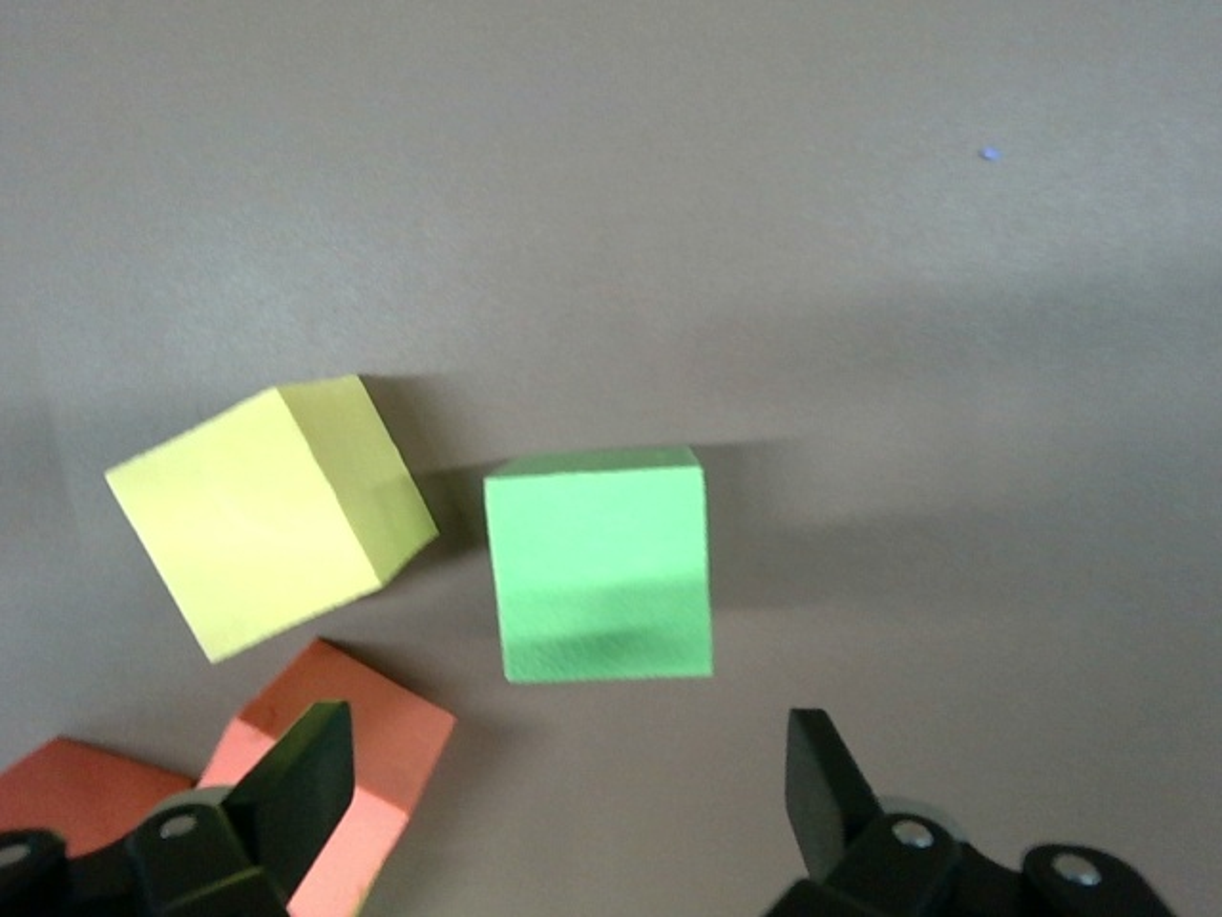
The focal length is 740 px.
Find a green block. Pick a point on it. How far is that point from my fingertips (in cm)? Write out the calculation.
Where the fingertips would meet: at (570, 746), depth: about 16.4 cm
Green block: at (596, 566), depth: about 20.8 cm
Ahead = object depth - fingertip depth = 20.8 - 16.4 = 4.4 cm
Right of the fingertips: about 0.5 cm
Down from the fingertips: about -3.4 cm
Total distance = sqrt(ahead^2 + right^2 + down^2) = sqrt(4.4^2 + 0.5^2 + (-3.4)^2) = 5.6 cm
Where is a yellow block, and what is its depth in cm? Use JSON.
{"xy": [270, 512], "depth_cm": 21.2}
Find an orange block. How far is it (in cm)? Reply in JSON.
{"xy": [400, 738], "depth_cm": 25.9}
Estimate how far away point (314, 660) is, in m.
0.27
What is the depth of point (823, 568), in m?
0.27
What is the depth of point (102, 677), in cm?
29.1
